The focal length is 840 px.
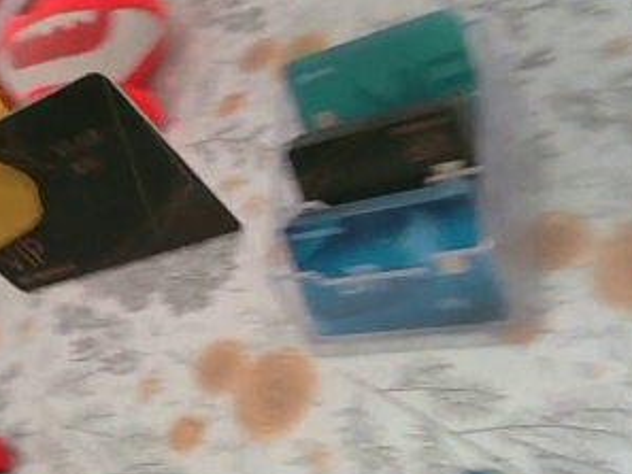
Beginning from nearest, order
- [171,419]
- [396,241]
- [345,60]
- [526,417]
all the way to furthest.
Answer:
[526,417] < [396,241] < [345,60] < [171,419]

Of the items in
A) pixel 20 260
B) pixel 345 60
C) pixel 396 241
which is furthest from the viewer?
pixel 345 60

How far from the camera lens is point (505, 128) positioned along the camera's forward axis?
0.407m

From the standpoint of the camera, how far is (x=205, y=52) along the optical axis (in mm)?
592

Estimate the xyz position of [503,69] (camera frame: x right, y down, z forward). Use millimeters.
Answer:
(89, -82, 426)

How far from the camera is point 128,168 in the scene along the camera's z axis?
0.190 metres

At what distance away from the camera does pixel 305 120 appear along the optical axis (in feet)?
1.322

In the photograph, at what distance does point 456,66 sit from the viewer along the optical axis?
361 mm

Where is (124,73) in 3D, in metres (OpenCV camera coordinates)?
(-0.134, -0.115, 0.576)

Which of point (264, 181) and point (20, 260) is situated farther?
point (264, 181)

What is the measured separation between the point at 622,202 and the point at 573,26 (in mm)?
104

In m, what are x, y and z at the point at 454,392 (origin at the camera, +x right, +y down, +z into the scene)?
(0.055, 0.063, 0.354)

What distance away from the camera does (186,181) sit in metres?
0.190

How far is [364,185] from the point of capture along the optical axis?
37.5 cm

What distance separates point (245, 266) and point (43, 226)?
252mm

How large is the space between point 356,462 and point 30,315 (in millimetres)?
292

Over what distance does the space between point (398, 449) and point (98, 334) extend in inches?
8.88

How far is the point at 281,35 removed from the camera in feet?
1.798

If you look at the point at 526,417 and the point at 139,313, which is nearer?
the point at 526,417

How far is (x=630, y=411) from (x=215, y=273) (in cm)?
23.3

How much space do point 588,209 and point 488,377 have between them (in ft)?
0.264

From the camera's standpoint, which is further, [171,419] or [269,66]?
[269,66]

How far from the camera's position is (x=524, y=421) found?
0.332 m
